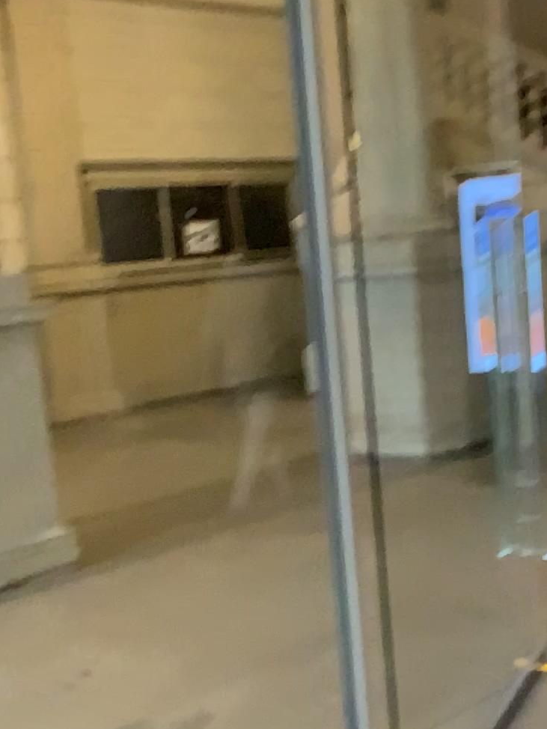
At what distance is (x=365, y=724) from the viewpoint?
3203 millimetres

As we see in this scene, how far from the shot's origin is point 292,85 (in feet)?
9.23

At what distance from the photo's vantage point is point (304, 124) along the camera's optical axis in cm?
282

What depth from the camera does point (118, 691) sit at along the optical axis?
4.13 metres

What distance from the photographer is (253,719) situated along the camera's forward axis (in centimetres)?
379

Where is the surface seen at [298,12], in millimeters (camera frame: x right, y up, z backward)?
(58, 819, -2817)

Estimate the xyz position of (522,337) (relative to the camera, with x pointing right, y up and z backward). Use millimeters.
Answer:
(823, 88, -3932)

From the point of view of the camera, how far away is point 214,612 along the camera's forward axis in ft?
15.8

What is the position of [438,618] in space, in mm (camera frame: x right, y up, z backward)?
(639, -982, -4572)

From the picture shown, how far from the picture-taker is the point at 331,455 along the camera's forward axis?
2870 mm

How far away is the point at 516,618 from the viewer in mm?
4492

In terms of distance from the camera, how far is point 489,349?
3.95 m
